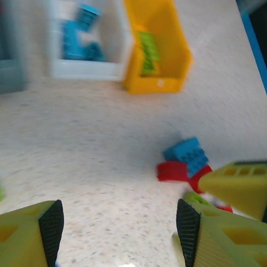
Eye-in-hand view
tool tip to the green lego located at (148, 51) along axis ... 38.4 cm.
the green lego located at (148, 51) L-R distance from jaws ... Right by 5.3 cm.
